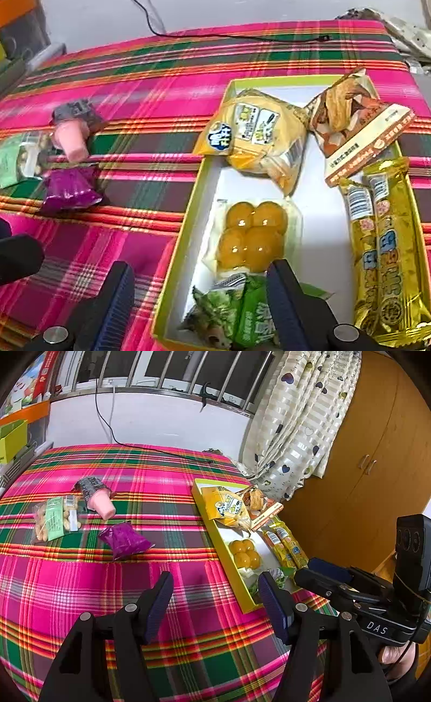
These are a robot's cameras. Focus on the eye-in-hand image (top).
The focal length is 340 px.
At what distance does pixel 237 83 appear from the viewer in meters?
0.355

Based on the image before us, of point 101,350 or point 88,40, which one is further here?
point 88,40

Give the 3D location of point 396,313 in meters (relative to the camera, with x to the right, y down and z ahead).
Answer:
(0.091, 0.068, 0.140)

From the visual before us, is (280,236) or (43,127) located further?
(43,127)

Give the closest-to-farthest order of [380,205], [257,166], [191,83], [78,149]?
1. [380,205]
2. [257,166]
3. [78,149]
4. [191,83]

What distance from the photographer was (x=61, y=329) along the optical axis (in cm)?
7.5

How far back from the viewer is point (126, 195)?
308 mm

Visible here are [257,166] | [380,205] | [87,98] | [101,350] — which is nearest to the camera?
[101,350]

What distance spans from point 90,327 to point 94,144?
1.114 feet

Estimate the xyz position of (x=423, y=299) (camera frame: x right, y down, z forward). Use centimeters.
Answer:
(10.9, 6.4, 14.3)

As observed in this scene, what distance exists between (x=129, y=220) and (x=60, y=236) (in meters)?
0.070

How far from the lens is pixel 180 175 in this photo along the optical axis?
31.4 cm

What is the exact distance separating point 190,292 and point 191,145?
0.169 m

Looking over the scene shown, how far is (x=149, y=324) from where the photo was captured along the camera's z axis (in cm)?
20.9

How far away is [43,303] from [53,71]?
58.5cm

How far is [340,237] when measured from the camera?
22.6cm

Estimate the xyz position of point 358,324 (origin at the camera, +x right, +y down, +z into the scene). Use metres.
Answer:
(0.079, 0.080, 0.159)

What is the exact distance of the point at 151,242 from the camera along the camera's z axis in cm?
26.1

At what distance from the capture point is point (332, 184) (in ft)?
0.848

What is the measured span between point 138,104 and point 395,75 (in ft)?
1.133

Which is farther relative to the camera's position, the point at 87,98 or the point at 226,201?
the point at 87,98

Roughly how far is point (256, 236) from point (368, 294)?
0.082 m

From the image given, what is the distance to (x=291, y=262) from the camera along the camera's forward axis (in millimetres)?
218
